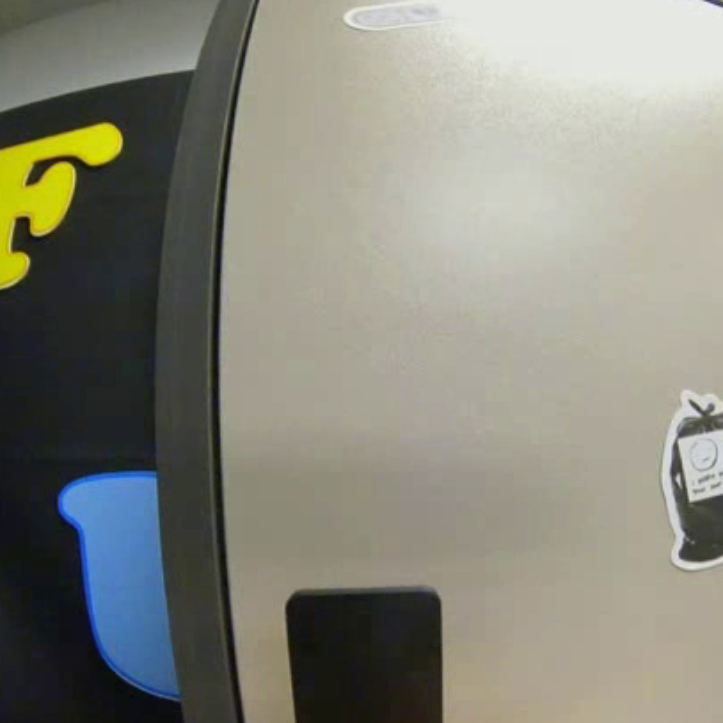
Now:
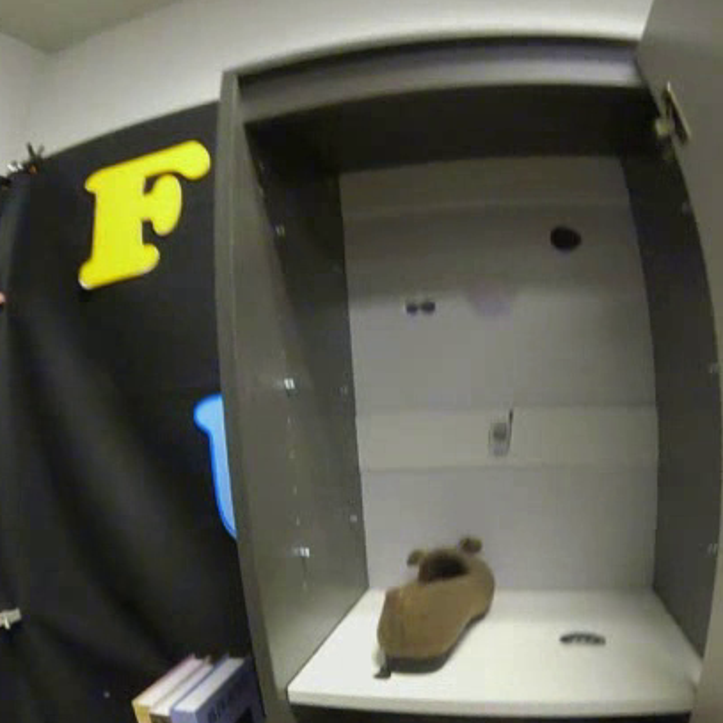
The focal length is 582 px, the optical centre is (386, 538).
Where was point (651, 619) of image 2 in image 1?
hidden
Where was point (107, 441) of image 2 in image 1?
out of view
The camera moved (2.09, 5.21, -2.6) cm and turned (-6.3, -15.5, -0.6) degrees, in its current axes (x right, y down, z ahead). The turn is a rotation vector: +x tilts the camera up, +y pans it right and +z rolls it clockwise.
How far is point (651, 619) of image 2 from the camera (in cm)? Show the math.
In image 1: hidden, so can't triangulate
Estimated depth ~ 56.4 cm
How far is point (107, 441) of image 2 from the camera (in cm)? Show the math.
In image 1: out of view, so can't triangulate
Estimated depth ~ 90.7 cm
